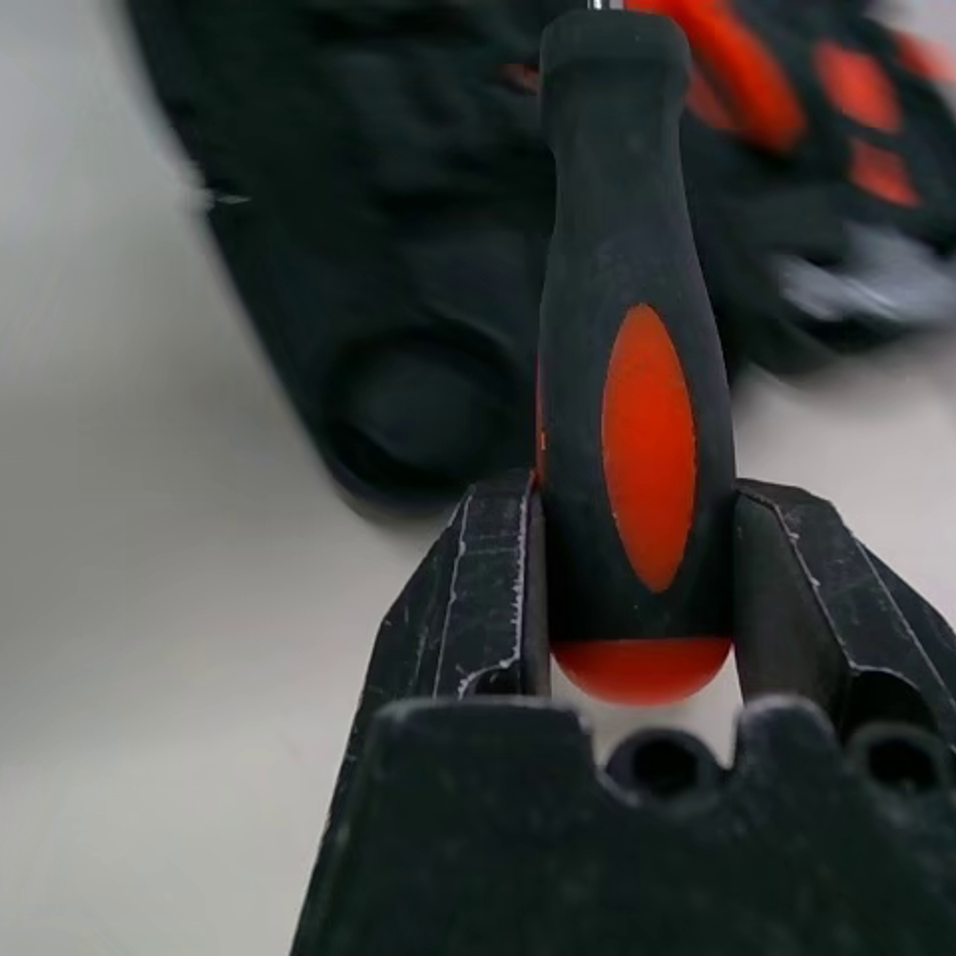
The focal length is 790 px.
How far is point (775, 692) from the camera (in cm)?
7.7
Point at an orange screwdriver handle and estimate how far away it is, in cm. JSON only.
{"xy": [634, 389], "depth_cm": 9.5}
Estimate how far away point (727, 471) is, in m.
0.10
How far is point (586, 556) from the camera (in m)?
0.09
